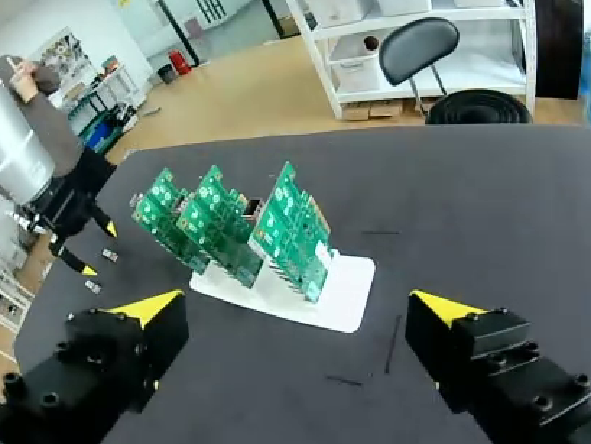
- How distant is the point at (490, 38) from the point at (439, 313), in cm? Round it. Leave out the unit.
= 193
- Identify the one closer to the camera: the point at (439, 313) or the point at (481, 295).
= point at (439, 313)
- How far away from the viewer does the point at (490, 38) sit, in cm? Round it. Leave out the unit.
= 127
